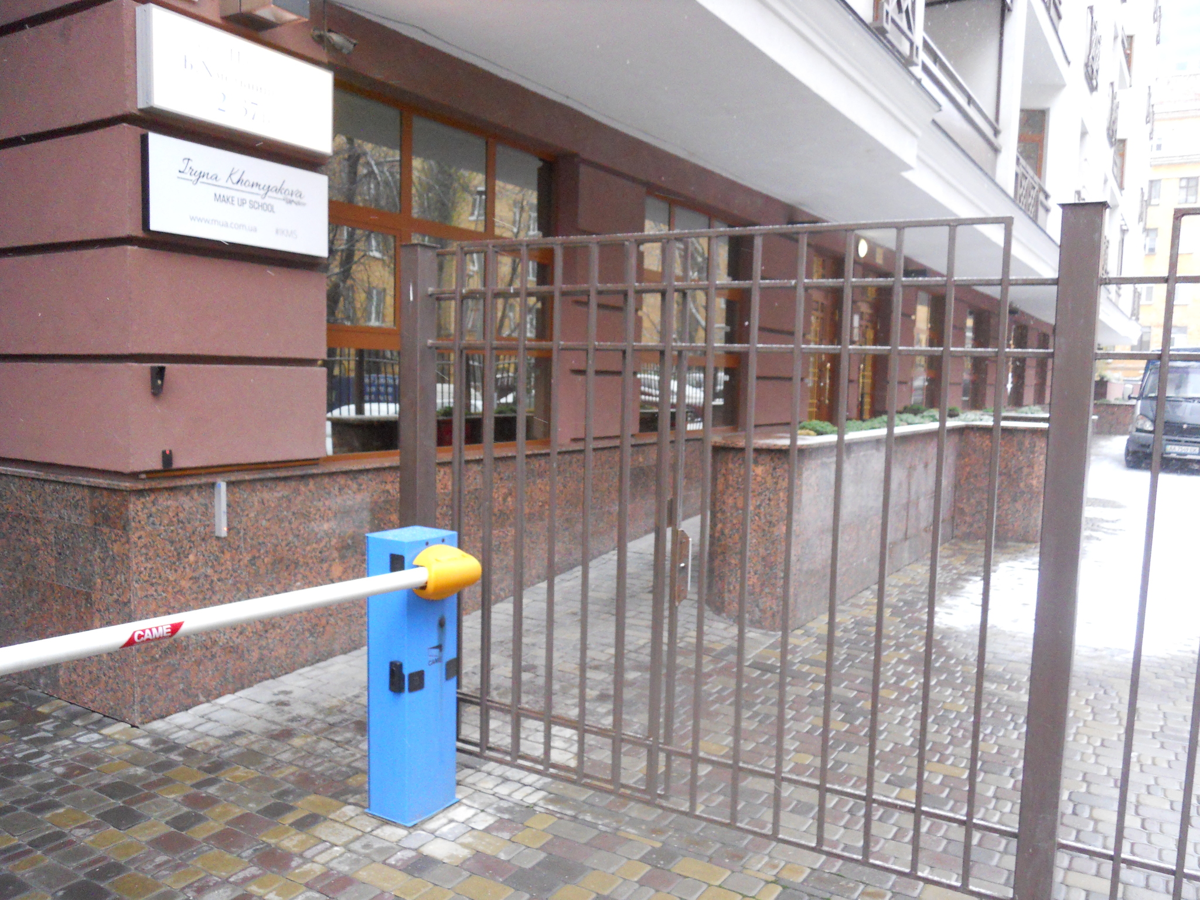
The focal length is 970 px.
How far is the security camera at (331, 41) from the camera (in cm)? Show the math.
Opposite edges: (311, 33), (355, 48)
True span ≈ 24.0 cm
Span in pixels = √((355 − 311)² + (48 − 33)²) = 46 px
Depth = focal length × true span / span in pixels = 970 × 24.0 / 46 = 506.1 cm
